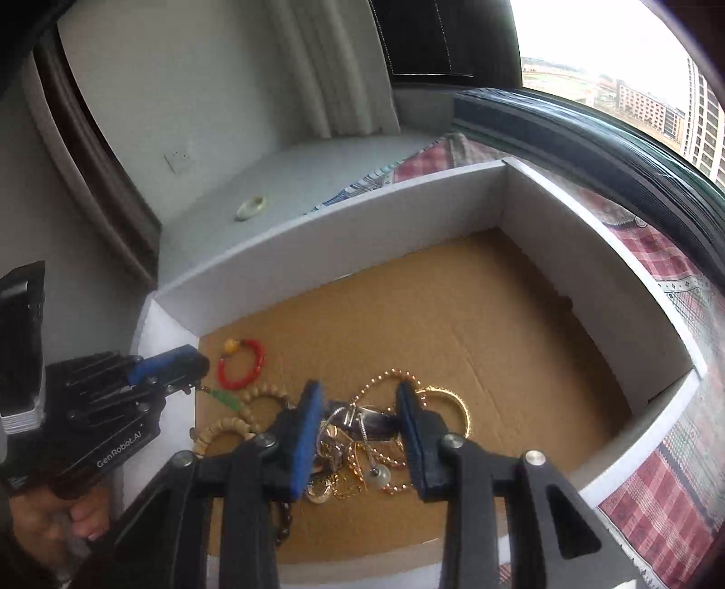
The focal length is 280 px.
Relative to the camera, the surface at (x=227, y=304) sits at a depth of 32 cm.
The surface at (x=549, y=292) is at a depth of 25 cm.
The picture puts the surface at (x=258, y=375) at a depth of 29 cm.
In this image, the depth of the surface at (x=316, y=295) is roughly 33 cm.
Looking through the camera, the surface at (x=263, y=371) is about 29 cm away.
In this image, the depth of the surface at (x=210, y=157) is roughly 72 cm.
Measured from the camera, the surface at (x=181, y=314) is 30 cm away.
